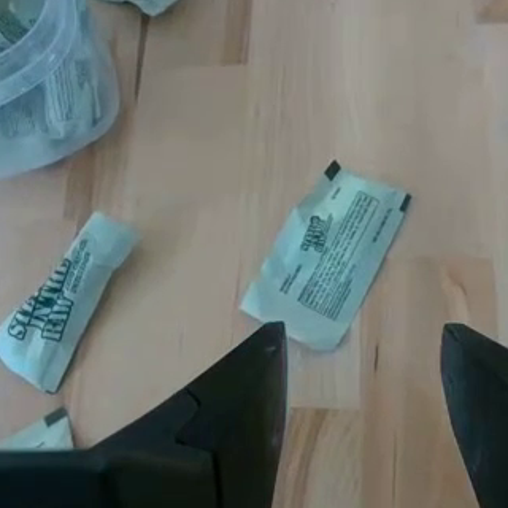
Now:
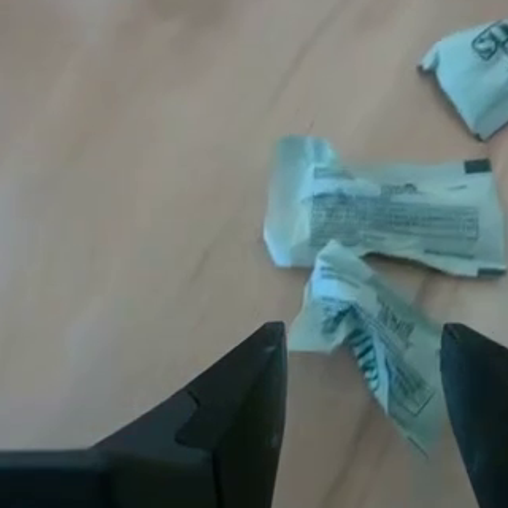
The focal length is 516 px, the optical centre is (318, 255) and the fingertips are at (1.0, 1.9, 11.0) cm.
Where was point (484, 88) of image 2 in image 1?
[32, 357]
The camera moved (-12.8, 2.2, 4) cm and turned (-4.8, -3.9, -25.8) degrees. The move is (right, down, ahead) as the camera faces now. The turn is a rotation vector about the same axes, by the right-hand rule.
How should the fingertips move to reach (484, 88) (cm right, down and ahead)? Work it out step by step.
Match in image 1: (32, 357)
Lens distortion: small
With the camera's turn undone = (32, 357) rotated by (4.8, 3.9, 25.8) degrees = (70, 190)
Disparity in x = 70 - 484 = -414 px
Pixels from centre = 70 - 318 = -248 px
Depth = (focal length · move right - pixels from centre · move ahead) / disparity = (516 · (-12.8) - (-248) · 4) / (-414) = (-6604.8 - (-992)) / (-414) = -5612.8 / (-414) = 13.6 cm
Right of the camera = (x - centre x) · depth / focal length = (484 - 318) · 13.6 / 516 = 4.4 cm
Down from the camera = (y - centre y) · depth / focal length = (88 - 255) · 13.6 / 516 = -4.4 cm
From the fingertips = (right, down, depth) - fingertips = (4.4, -4.4, 13.6) - (1.0, 1.9, 11.0) = (3.4, -6.3, 2.6) cm
Is that point where the fingertips would close? no
